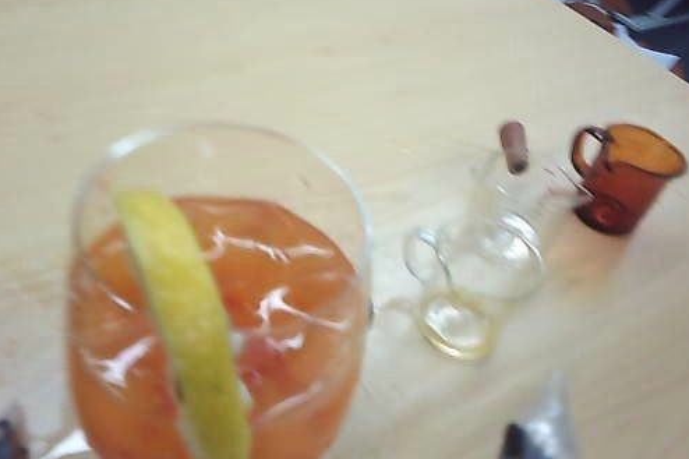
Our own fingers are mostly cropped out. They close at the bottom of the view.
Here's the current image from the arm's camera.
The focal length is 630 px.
the lemon slice observed depth (cm):
9.9
end effector aim correction toward the lemon slice (cm):
left 1.1; up 1.5
range to the cup at x=636, y=162 (cm):
44.0
side shift to align with the cup at x=636, y=162 (cm):
right 22.6
